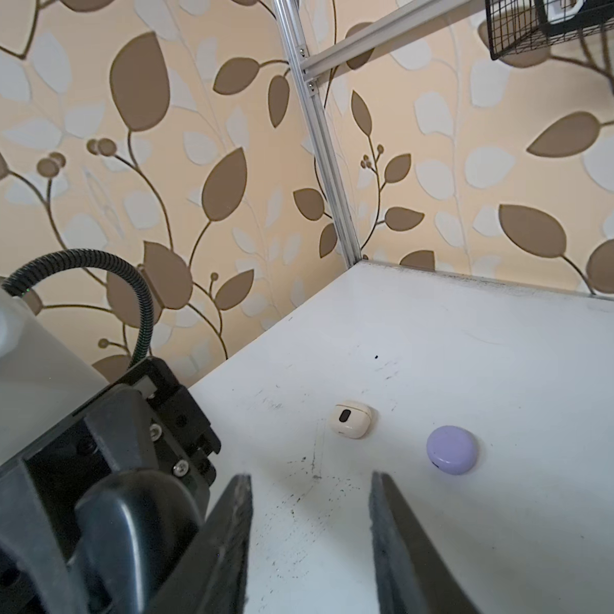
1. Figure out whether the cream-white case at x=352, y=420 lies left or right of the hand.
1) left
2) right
2
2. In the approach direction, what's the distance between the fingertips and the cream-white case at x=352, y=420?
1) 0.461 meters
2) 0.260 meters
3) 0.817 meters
2
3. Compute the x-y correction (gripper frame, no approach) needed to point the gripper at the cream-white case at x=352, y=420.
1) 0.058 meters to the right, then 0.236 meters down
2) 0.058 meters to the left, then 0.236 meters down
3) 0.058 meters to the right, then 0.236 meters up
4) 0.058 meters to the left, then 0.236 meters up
1
